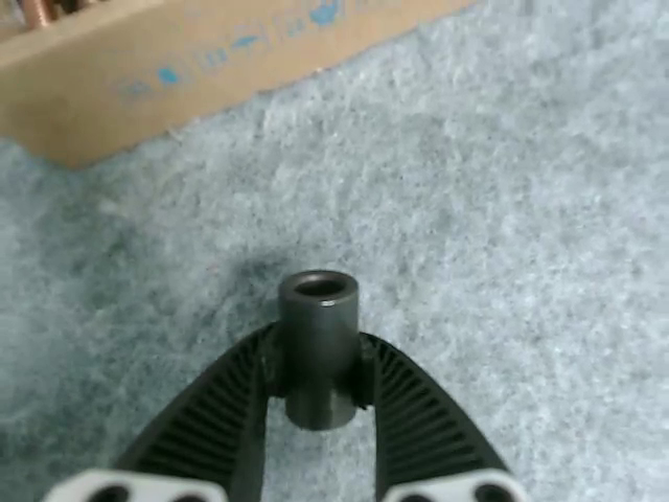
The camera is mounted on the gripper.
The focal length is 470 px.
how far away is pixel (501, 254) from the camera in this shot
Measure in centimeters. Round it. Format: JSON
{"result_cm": 14}
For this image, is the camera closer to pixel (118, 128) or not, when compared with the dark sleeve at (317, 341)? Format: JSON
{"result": false}
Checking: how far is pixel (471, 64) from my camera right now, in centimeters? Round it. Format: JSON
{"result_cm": 16}
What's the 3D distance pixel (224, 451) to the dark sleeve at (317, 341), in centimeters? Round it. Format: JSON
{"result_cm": 3}
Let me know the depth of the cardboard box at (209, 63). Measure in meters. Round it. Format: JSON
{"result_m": 0.13}
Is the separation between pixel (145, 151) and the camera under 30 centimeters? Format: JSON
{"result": true}
